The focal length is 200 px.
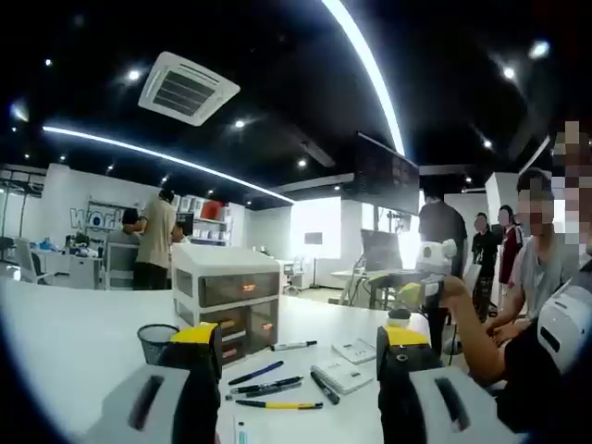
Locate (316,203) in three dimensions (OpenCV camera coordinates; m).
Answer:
(0.491, -0.892, 5.484)

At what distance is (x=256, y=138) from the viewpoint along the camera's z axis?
3.015 m

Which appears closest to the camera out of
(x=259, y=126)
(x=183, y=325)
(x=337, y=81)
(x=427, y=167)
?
(x=183, y=325)

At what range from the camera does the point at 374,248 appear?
947 millimetres

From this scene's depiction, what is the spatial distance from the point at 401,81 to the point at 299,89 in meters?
1.246

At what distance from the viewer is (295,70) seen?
159.8 cm

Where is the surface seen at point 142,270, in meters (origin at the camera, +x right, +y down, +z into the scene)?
(-1.454, 0.326, 1.367)

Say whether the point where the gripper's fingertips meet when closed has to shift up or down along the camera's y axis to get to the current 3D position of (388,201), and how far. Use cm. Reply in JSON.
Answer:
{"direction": "up", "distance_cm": 22.9}

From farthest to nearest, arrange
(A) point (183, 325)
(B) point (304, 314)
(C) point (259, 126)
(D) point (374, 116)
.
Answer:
(C) point (259, 126) → (D) point (374, 116) → (B) point (304, 314) → (A) point (183, 325)

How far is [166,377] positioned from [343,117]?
10.024ft

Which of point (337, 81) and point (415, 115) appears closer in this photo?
point (337, 81)

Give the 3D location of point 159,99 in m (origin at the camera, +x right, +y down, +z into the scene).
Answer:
(-1.446, -1.407, 1.248)

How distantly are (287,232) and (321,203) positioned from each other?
1.286m

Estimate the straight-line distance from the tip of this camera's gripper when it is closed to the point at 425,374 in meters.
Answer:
0.091

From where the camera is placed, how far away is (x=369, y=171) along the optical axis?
864 mm

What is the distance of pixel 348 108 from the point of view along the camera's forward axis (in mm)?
2215

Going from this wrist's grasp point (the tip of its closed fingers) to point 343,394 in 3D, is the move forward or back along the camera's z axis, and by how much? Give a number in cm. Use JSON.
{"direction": "forward", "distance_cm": 12.6}

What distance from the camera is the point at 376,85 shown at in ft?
4.205

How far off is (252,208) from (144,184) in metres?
3.509

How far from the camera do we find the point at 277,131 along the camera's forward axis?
2.867m

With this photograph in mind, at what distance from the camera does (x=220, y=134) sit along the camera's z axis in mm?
2800

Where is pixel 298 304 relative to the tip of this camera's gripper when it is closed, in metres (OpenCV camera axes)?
(-0.003, 0.277, 0.763)

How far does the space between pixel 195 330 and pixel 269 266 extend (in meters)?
0.351

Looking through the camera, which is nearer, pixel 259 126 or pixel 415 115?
pixel 415 115

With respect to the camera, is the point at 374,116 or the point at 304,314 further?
the point at 374,116

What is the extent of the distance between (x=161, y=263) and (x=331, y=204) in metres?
4.537

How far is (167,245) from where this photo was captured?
1573 millimetres
